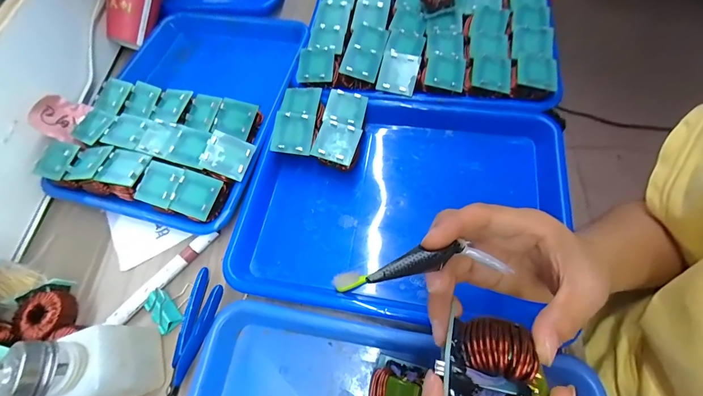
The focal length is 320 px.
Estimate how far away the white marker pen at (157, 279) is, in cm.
33.7
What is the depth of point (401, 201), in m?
0.331
